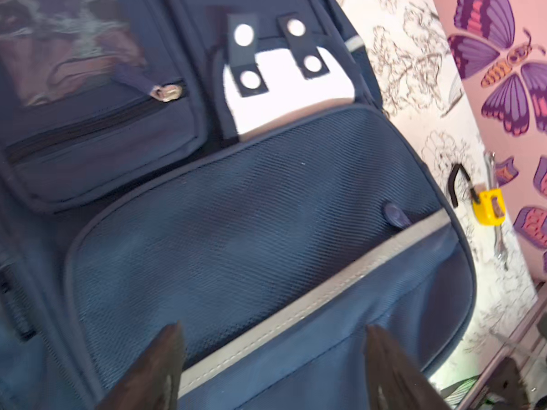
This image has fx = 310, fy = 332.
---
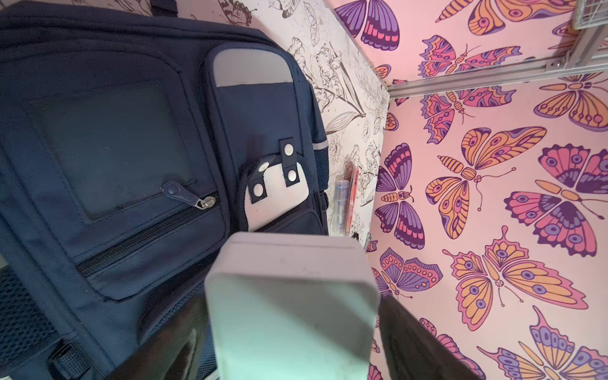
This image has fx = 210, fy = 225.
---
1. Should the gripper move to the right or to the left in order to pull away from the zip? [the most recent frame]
Right.
